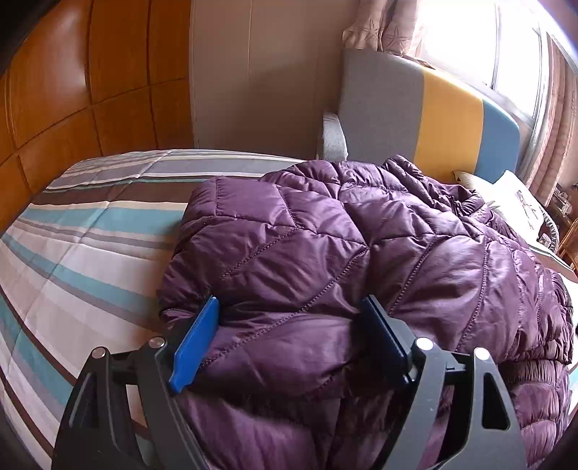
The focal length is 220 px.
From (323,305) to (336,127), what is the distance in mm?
662

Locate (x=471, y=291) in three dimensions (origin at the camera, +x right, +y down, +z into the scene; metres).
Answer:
(0.108, 0.030, 0.096)

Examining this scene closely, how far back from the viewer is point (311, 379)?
84 millimetres

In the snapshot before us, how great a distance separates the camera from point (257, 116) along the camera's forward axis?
1.181 meters

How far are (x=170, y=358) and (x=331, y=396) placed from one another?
0.072 m

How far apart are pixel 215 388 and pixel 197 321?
40 millimetres

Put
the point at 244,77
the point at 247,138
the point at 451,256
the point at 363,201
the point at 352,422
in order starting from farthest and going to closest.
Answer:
the point at 247,138, the point at 244,77, the point at 363,201, the point at 451,256, the point at 352,422

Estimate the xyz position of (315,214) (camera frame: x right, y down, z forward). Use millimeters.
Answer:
(18, -17, 147)

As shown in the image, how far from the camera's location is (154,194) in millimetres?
250

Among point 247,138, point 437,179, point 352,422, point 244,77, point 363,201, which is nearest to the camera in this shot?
point 352,422

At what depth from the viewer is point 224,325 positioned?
0.107 m

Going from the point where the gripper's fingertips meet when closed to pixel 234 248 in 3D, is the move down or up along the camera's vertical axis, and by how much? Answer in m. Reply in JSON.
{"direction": "up", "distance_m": 0.031}

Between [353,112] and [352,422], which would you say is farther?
[353,112]

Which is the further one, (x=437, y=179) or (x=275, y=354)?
(x=437, y=179)

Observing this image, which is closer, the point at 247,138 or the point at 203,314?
the point at 203,314

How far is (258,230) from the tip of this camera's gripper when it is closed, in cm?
4.5

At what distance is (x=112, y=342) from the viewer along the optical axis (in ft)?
0.371

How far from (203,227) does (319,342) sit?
10.0 centimetres

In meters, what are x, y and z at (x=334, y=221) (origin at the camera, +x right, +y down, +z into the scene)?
(0.030, -0.013, 0.145)

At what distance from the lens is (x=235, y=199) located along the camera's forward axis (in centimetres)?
15.7

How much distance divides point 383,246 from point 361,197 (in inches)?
2.82

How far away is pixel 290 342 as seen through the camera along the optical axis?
0.308 feet

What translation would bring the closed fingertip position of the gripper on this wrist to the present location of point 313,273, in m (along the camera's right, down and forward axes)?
(0.013, -0.017, -0.014)

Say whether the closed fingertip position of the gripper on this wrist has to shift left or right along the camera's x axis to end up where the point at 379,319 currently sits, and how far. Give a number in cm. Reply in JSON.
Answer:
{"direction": "right", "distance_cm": 4.1}

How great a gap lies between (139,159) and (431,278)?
485 mm

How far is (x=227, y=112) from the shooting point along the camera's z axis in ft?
3.913

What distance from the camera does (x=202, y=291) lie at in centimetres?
11.6
